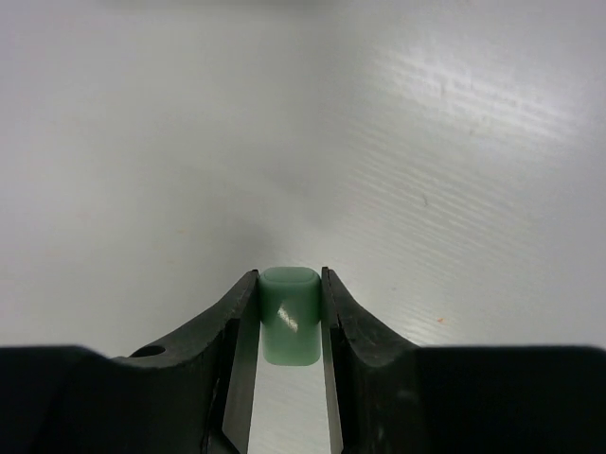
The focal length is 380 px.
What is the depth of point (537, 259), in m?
0.213
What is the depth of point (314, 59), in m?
0.203
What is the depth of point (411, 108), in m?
0.202
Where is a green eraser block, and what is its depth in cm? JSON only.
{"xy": [289, 326], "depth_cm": 13.2}
